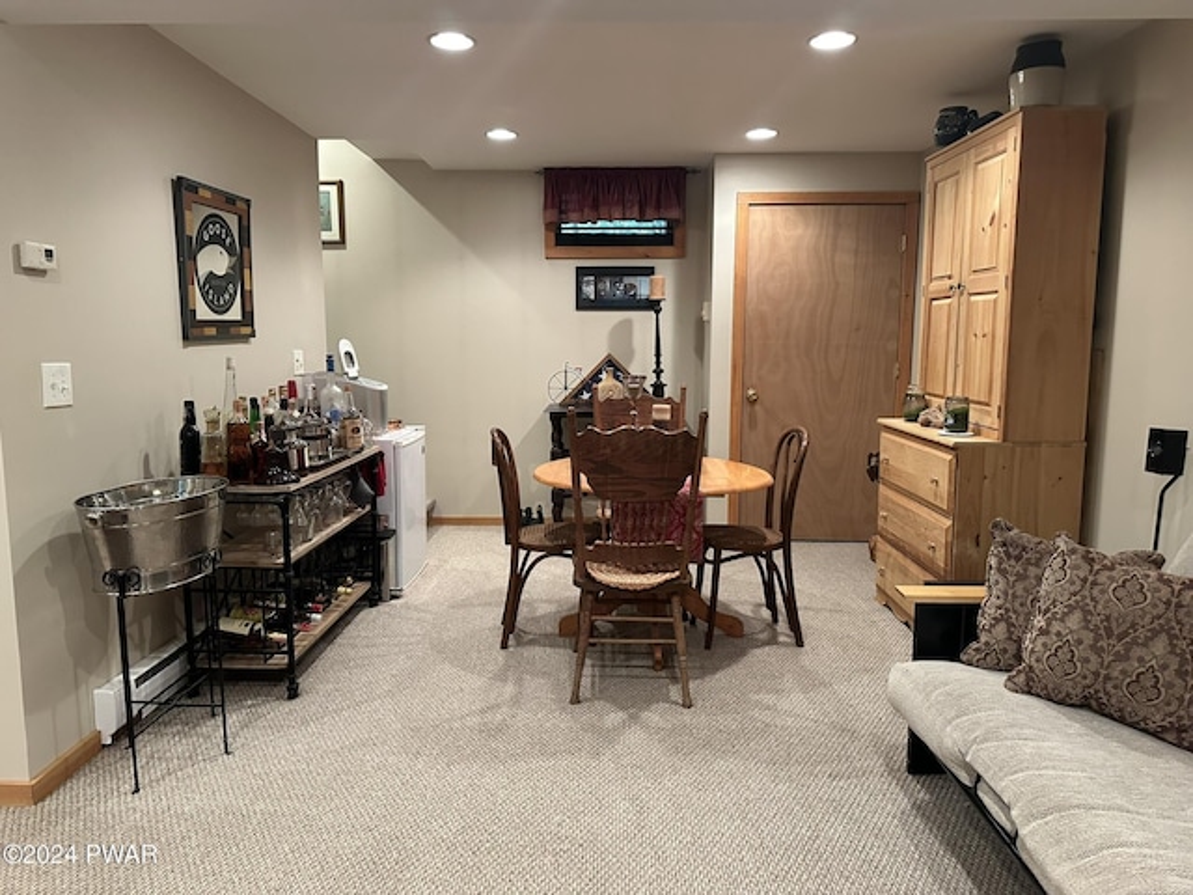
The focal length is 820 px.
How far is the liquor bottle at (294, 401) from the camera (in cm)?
337.9
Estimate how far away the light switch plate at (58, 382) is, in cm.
229.7
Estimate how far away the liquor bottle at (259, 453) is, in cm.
285.5
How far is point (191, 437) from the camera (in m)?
2.865
